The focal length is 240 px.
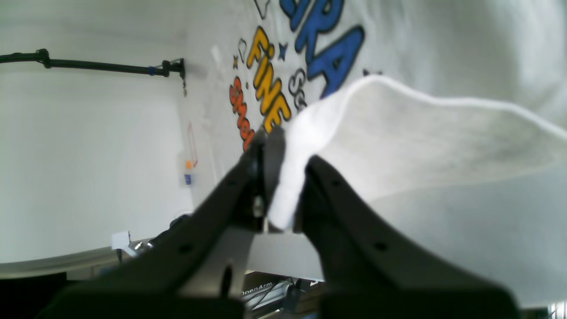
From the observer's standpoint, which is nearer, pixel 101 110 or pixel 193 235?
pixel 193 235

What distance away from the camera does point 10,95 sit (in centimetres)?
89.0

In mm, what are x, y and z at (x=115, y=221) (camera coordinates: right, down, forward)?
(-704, 258, 1010)

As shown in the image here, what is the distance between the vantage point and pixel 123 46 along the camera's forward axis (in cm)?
93.6

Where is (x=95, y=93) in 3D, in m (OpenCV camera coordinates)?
(-0.797, -0.283, 1.020)

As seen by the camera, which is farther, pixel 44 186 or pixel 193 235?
pixel 44 186

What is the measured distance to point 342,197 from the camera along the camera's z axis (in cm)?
7.8

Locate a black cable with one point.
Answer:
[88,67]

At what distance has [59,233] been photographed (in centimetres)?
92.4

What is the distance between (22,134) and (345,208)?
1.31 metres

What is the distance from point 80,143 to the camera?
98.4 centimetres

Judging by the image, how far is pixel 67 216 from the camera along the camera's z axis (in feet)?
3.09

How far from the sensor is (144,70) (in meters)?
0.89

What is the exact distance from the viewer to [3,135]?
2.875 ft

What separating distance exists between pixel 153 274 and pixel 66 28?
1.19 meters

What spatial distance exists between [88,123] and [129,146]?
0.564ft

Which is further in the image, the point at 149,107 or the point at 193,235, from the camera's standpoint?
the point at 149,107

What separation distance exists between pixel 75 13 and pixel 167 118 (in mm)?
477
